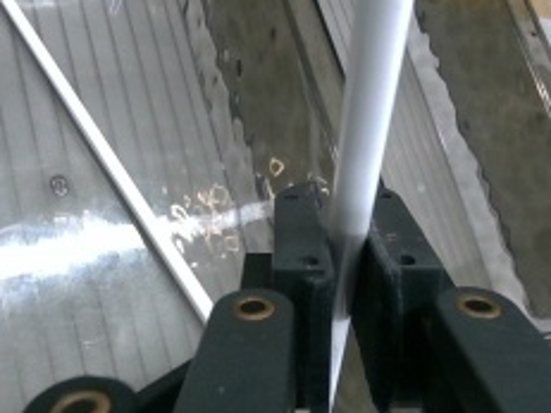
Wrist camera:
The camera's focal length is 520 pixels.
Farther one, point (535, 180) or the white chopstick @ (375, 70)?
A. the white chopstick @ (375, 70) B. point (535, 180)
B. point (535, 180)
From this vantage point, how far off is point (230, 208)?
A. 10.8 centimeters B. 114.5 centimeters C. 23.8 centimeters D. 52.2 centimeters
C. 23.8 centimeters
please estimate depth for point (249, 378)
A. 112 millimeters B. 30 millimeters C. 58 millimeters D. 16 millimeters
C. 58 millimeters
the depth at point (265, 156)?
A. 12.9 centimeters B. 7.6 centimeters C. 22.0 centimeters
C. 22.0 centimeters
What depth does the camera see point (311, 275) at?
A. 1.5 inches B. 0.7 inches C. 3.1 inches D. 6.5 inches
C. 3.1 inches
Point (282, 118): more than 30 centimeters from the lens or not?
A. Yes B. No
B. No
